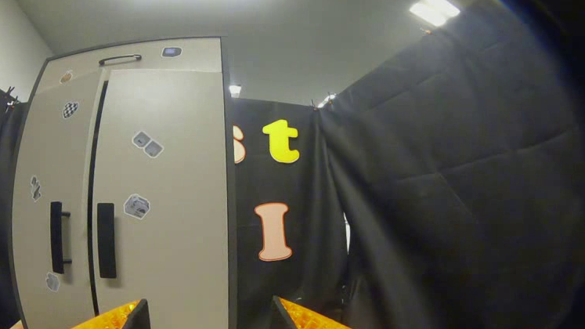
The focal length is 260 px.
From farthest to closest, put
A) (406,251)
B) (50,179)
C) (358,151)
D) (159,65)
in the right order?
(358,151)
(406,251)
(159,65)
(50,179)

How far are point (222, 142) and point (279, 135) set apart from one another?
3.062 feet

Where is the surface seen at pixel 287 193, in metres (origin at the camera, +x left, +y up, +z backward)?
(0.023, -0.174, -1.321)

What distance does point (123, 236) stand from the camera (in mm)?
369

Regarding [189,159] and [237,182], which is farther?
[237,182]

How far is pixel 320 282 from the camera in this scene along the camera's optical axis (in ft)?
3.869

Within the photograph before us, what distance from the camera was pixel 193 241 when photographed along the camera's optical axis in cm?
42.2

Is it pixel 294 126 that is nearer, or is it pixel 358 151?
pixel 358 151

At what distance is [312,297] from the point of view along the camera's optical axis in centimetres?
116.0

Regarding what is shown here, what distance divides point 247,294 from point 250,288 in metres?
0.036

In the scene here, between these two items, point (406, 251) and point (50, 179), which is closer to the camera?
point (50, 179)

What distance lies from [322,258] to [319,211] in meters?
0.274

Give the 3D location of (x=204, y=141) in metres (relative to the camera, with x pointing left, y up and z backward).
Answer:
(0.178, 0.057, -0.491)

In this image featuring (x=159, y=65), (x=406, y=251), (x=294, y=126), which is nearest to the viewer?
(x=159, y=65)

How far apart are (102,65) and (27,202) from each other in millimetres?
458

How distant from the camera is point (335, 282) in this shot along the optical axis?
1.156 m

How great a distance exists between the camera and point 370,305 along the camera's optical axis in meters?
0.964

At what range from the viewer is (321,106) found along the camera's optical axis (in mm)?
1532

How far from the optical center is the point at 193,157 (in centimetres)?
47.3

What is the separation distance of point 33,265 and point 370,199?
1233 mm

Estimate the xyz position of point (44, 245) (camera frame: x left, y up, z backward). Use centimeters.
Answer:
(49.9, -17.9, -29.7)

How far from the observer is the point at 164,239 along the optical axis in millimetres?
401

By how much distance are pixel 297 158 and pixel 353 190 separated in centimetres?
38.1
